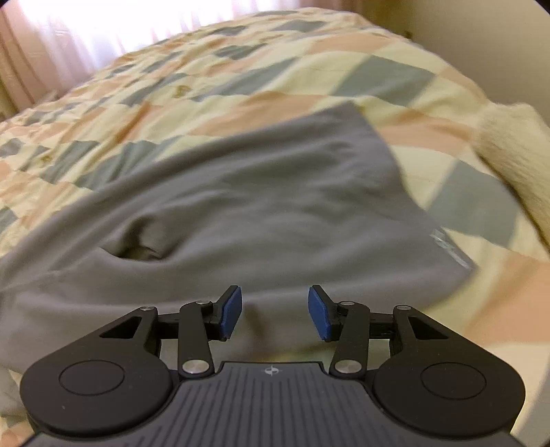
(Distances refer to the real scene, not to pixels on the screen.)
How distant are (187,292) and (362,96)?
367 mm

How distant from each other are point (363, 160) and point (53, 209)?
0.498 meters

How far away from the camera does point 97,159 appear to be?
0.386m

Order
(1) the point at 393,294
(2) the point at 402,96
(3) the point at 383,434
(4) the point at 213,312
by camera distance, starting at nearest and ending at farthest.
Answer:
(3) the point at 383,434, (4) the point at 213,312, (1) the point at 393,294, (2) the point at 402,96

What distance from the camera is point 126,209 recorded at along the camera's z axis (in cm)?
27.8

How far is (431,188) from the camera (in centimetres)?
24.4

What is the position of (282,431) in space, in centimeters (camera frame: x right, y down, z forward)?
(0.2, 3.8, 3.9)

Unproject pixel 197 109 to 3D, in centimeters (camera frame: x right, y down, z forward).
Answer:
(-13.5, -22.0, 40.5)

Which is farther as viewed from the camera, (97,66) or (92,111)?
(97,66)

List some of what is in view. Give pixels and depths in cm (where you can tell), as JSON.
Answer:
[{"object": "grey garment", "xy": [261, 206], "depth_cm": 24.6}, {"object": "cloth", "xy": [141, 252]}]

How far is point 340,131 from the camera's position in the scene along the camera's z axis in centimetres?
30.3

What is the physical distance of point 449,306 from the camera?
7.46 inches

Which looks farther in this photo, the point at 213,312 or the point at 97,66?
the point at 97,66

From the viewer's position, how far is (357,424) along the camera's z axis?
0.039 meters

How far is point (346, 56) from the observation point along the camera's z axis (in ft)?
1.213

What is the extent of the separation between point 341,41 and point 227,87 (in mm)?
240

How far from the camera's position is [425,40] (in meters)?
1.159

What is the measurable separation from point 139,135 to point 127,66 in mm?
587
